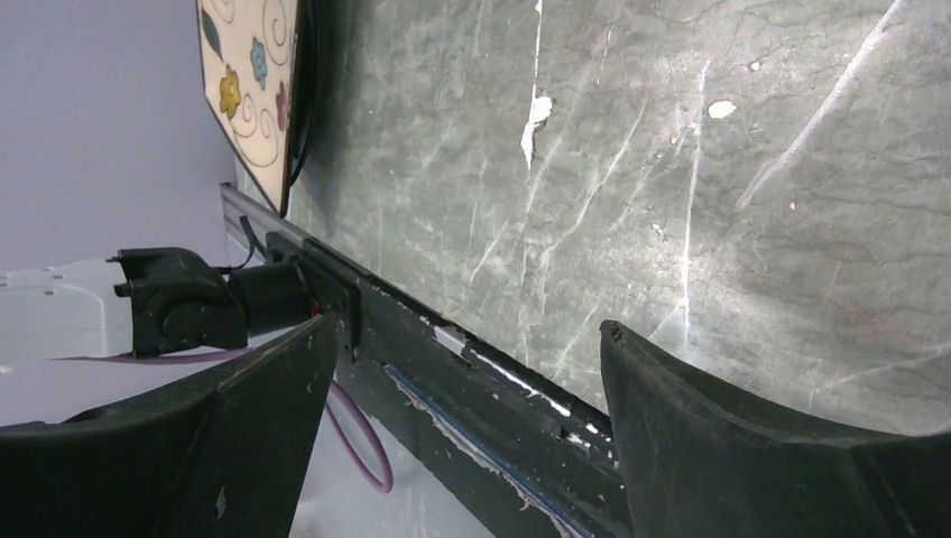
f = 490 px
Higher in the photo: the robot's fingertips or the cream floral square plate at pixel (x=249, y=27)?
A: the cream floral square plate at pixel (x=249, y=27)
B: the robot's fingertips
A
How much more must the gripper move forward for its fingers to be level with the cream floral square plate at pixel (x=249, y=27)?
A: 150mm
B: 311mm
B
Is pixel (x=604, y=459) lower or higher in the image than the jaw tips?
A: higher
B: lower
B
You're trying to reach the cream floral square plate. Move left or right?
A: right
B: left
B
